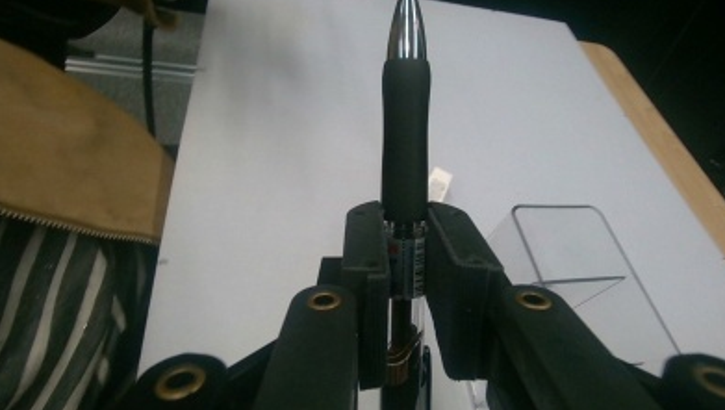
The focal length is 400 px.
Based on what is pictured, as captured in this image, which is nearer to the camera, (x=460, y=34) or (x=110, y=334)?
(x=110, y=334)

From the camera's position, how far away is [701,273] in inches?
14.75

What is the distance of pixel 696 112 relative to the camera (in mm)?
1351

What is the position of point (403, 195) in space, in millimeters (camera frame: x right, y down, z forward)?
(10, -2, 99)

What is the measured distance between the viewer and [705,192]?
48.4 cm

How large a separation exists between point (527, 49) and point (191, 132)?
0.445 m

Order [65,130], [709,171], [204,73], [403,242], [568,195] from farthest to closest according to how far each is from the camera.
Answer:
[709,171] > [568,195] > [204,73] > [65,130] > [403,242]

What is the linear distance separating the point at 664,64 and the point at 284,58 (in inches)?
57.16

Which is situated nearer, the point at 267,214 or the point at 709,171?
the point at 267,214

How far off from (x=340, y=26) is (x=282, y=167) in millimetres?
223

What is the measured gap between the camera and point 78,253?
26.0 cm

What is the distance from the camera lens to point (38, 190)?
24.6 centimetres

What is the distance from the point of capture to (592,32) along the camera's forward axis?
124.0cm

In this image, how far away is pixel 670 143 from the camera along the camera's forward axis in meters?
0.528

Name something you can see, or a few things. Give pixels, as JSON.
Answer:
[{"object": "pen", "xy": [405, 127]}]

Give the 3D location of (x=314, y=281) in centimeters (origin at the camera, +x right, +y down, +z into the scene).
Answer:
(-3.3, 5.2, 27.8)

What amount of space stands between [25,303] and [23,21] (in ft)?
0.848

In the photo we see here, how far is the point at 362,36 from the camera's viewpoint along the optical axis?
1.516 feet
